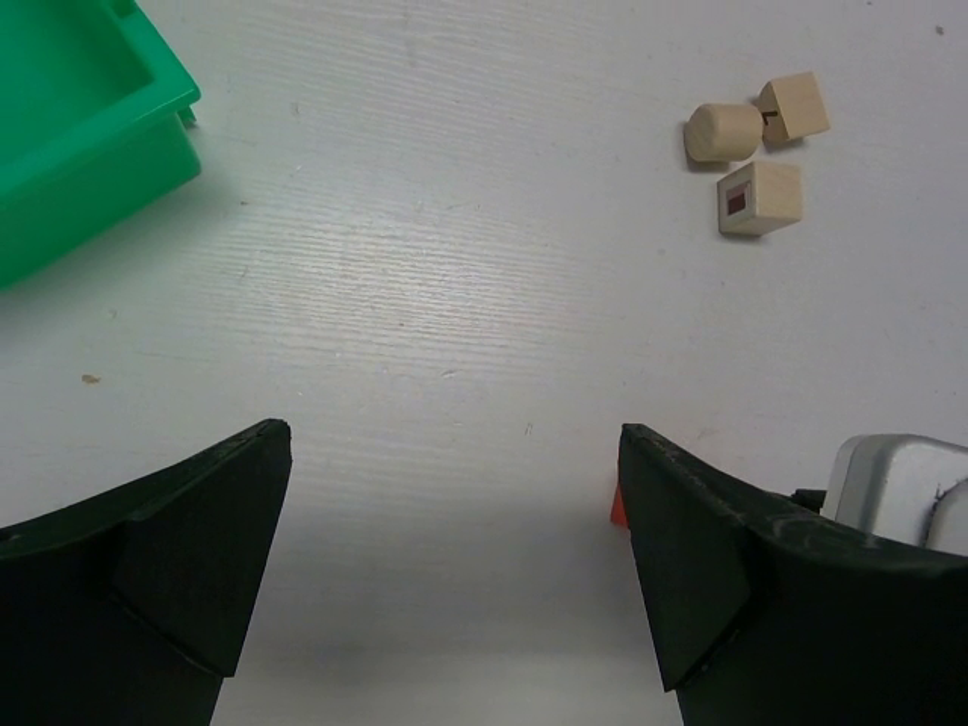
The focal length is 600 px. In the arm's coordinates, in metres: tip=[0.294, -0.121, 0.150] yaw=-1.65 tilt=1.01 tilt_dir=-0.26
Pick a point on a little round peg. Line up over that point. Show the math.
Little round peg: at (723, 132)
Spot straight below the gripper: (382, 433)
Gap right in the picture ≈ 0.167 m
Gap up in the picture ≈ 0.154 m
Picture right, in the arm's axes = (cos(yaw), sin(yaw)) = (cos(-1.65), sin(-1.65)) = (-0.079, -0.997)
Picture up, in the arm's axes = (-sin(yaw), cos(yaw)) = (0.997, -0.079)
Move = gap right × picture right + gap up × picture up = 0.167 × (-0.079, -0.997) + 0.154 × (0.997, -0.079) = (0.140, -0.179) m
Goal = tip + move = (0.294, -0.121) + (0.140, -0.179) = (0.434, -0.300) m
Distance to move = √(0.140² + (-0.179)²) = 0.227 m
Lined up already (within 0.02 m)? 0.227 ≥ 0.02, so no
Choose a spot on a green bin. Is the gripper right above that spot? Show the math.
Green bin: at (76, 136)
Spot straight below the gripper: (382, 433)
Gap right in the picture ≈ -0.109 m
Gap up in the picture ≈ 0.094 m
Picture right, in the arm's axes = (cos(yaw), sin(yaw)) = (cos(-1.65), sin(-1.65)) = (-0.079, -0.997)
Picture up, in the arm's axes = (-sin(yaw), cos(yaw)) = (0.997, -0.079)
Move = gap right × picture right + gap up × picture up = -0.109 × (-0.079, -0.997) + 0.094 × (0.997, -0.079) = (0.102, 0.101) m
Goal = tip + move = (0.294, -0.121) + (0.102, 0.101) = (0.396, -0.020) m
Distance to move = √(0.102² + 0.101²) = 0.144 m
Lined up (within 0.02 m)? 0.144 ≥ 0.02, so no
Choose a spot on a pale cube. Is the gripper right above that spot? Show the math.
Pale cube: at (794, 108)
Spot straight below the gripper: (382, 433)
Gap right in the picture ≈ 0.219 m
Gap up in the picture ≈ 0.179 m
Picture right, in the arm's axes = (cos(yaw), sin(yaw)) = (cos(-1.65), sin(-1.65)) = (-0.079, -0.997)
Picture up, in the arm's axes = (-sin(yaw), cos(yaw)) = (0.997, -0.079)
Move = gap right × picture right + gap up × picture up = 0.219 × (-0.079, -0.997) + 0.179 × (0.997, -0.079) = (0.161, -0.232) m
Goal = tip + move = (0.294, -0.121) + (0.161, -0.232) = (0.455, -0.353) m
Distance to move = √(0.161² + (-0.232)²) = 0.282 m
Lined up (within 0.02 m)? 0.282 ≥ 0.02, so no
